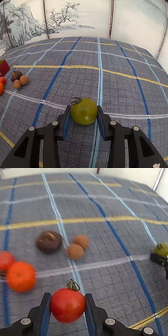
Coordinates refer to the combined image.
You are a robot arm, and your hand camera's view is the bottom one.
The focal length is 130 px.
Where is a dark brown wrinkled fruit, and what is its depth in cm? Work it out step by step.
Position in the image: (48, 241)
Edges: (38, 236), (60, 247)
Span in pixels = sqrt((60 - 38)^2 + (247 - 236)^2) = 25 px
Real span ≈ 3.9 cm
Distance from the camera = focal length * real span / span in pixels = 130 * 3.9 / 25 = 20.3 cm
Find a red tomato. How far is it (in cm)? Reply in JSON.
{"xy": [67, 305], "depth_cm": 9.9}
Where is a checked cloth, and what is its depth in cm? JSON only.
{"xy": [109, 237], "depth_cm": 23.8}
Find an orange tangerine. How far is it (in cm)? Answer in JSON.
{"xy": [20, 276], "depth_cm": 14.8}
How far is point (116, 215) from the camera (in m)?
0.29
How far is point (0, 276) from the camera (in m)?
0.17
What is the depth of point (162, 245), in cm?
20.4
